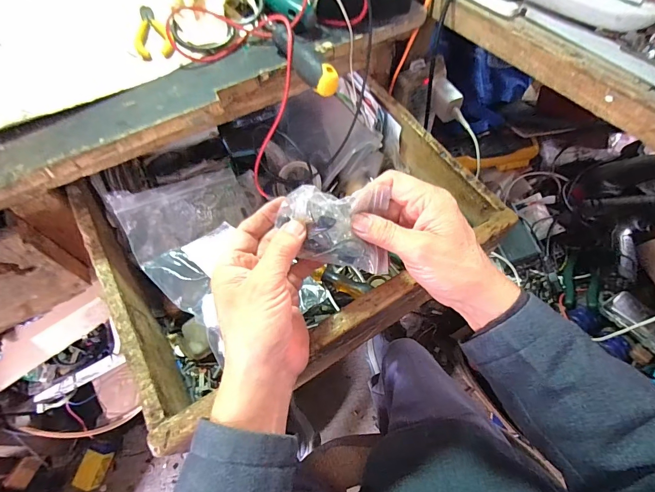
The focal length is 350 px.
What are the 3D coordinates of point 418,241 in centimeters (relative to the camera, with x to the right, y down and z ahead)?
(7.1, -0.4, 27.6)

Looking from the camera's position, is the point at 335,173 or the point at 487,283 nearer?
the point at 487,283

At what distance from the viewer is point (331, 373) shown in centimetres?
92.5

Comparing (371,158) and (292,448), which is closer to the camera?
(292,448)

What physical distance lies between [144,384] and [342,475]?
0.32 metres

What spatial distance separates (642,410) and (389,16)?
0.43m

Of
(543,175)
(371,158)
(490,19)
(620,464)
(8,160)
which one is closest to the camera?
(620,464)

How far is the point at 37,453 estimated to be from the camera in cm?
73.2

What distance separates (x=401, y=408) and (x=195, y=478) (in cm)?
34.2

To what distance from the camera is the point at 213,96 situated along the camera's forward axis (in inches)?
13.23

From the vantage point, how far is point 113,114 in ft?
1.06

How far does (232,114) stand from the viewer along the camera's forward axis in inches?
16.47

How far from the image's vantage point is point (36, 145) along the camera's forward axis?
1.004ft

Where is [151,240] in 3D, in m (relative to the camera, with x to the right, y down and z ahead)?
(-0.181, -0.006, 0.363)

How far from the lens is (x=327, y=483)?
46.8cm

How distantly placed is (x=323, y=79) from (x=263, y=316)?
22.3cm

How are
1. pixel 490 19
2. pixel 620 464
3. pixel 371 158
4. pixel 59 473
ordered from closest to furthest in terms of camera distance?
pixel 620 464
pixel 490 19
pixel 371 158
pixel 59 473

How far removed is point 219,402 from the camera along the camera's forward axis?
0.808 ft

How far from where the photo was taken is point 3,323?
16.72 inches

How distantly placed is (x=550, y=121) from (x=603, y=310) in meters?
0.38

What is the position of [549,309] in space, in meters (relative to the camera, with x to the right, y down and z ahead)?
(0.175, 0.050, 0.277)

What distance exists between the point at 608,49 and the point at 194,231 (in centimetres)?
45.8

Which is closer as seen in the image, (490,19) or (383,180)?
(383,180)
